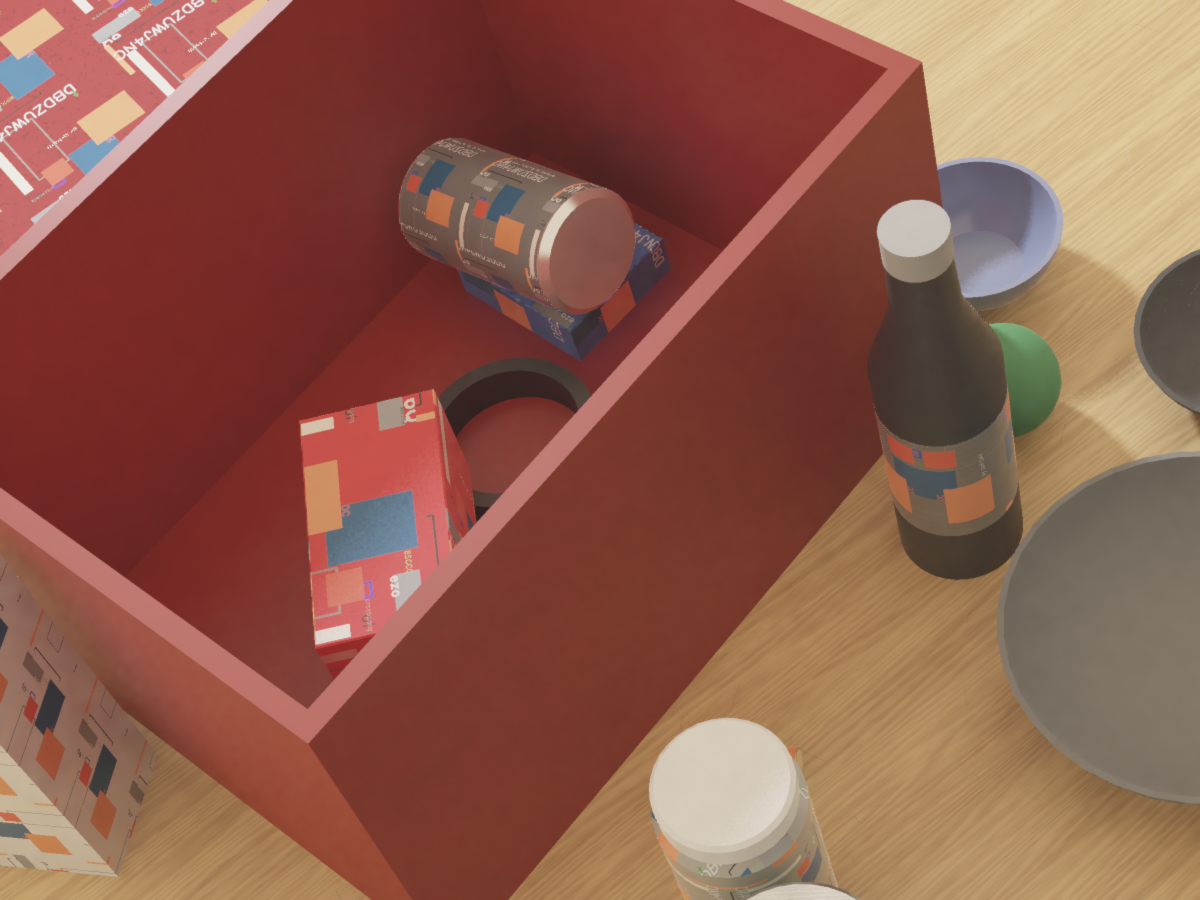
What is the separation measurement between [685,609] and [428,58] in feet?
1.108

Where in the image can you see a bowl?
(999, 227)

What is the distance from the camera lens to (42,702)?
1070 millimetres

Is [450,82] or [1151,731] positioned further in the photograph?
[450,82]

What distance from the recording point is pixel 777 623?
115.2 centimetres

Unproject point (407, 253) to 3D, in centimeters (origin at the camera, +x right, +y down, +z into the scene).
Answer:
(-10.6, -10.8, 130.7)

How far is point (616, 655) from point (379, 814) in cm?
14.9

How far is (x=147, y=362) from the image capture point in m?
1.184

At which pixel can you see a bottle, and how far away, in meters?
(942,405), 1.030 meters

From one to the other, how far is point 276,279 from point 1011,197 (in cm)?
38.5

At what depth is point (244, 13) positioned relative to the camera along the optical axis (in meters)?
2.452

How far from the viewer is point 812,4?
1.379 metres

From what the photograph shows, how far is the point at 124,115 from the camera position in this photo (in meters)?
2.404

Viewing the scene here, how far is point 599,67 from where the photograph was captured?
4.012 ft

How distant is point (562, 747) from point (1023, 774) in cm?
21.0

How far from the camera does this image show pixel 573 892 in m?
1.095

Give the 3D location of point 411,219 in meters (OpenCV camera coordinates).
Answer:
(-0.099, -0.121, 1.252)

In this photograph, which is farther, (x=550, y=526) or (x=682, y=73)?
(x=682, y=73)

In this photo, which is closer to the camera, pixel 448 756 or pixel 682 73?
pixel 448 756
